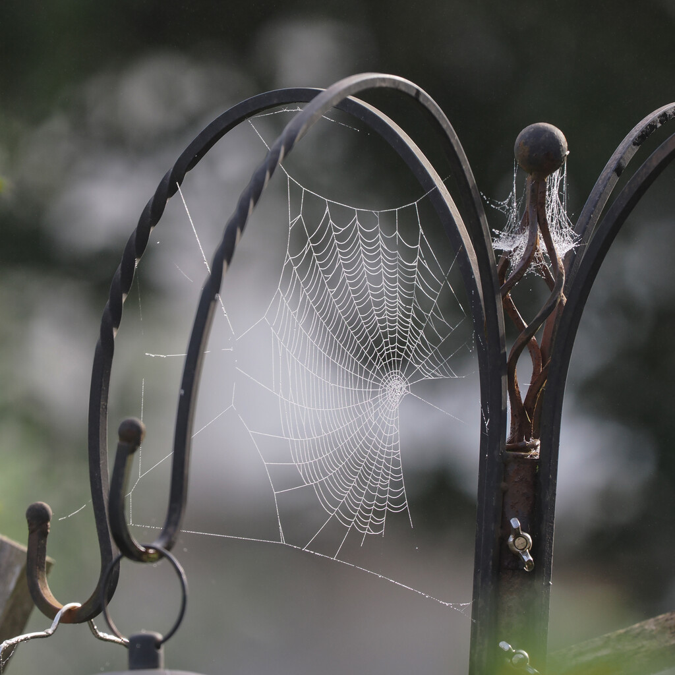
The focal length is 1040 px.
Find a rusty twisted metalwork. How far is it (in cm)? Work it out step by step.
Location: (535, 223)
Edge pixels: (525, 449), (540, 122)
Size in the image = sqrt((540 - 525)^2 + (449 - 122)^2) = 327 px
Actual size: about 16.6 cm
Depth = focal length * actual size / size in the image = 1040 * 16.6 / 327 = 52.8 cm
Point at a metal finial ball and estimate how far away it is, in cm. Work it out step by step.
Location: (540, 149)
Edge pixels: (533, 176), (548, 124)
Size in the image = sqrt((548 - 533)^2 + (176 - 124)^2) = 54 px
Actual size: about 2.7 cm
Depth = focal length * actual size / size in the image = 1040 * 2.7 / 54 = 52.0 cm
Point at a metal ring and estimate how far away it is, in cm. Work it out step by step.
Location: (183, 590)
Edge pixels: (101, 606), (187, 582)
Size in the image = sqrt((187 - 101)^2 + (606 - 582)^2) = 89 px
Actual size: about 3.5 cm
Depth = focal length * actual size / size in the image = 1040 * 3.5 / 89 = 40.9 cm
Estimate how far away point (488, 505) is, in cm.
50.7
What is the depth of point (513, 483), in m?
0.512
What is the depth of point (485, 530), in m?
0.507
